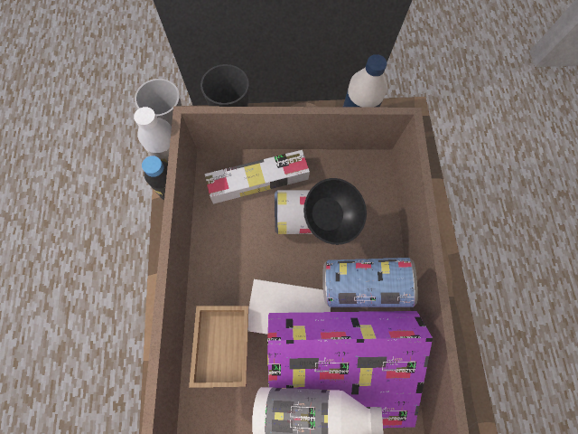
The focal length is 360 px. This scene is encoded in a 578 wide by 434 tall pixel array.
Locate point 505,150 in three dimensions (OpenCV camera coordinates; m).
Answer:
(0.907, -0.278, 1.492)

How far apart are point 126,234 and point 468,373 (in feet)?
3.915

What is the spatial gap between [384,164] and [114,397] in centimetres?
113.7

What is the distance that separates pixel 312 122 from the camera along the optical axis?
59.5cm

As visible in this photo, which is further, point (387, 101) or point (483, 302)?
point (483, 302)

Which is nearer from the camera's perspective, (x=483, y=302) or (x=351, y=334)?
(x=351, y=334)

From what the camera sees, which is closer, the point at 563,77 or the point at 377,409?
the point at 377,409

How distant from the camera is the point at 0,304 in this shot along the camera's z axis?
1.248 metres

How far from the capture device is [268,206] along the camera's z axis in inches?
25.40

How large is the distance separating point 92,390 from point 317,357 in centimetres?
106.9

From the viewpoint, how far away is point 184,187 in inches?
22.97

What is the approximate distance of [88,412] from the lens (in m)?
1.154

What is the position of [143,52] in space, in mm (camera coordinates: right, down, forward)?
(-652, -732, 1590)

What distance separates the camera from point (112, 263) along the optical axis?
1.303 metres

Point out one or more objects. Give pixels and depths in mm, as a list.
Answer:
- box (353, 357): 455 mm
- cup (158, 98): 656 mm
- tray (219, 347): 500 mm

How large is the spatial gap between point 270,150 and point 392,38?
0.491 m

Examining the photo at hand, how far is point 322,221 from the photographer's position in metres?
0.555

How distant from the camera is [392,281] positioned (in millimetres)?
461
